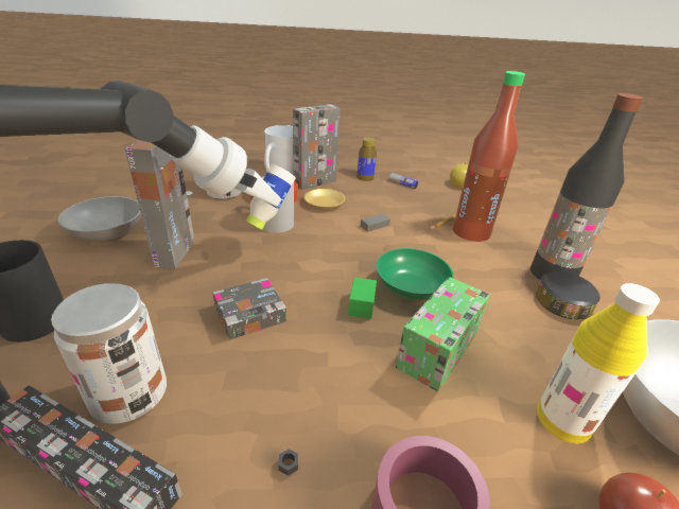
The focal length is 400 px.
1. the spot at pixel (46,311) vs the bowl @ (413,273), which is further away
The bowl @ (413,273)
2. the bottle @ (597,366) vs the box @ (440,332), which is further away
The box
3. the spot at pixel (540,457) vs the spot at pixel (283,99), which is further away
The spot at pixel (283,99)
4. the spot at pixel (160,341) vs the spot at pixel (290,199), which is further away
The spot at pixel (290,199)
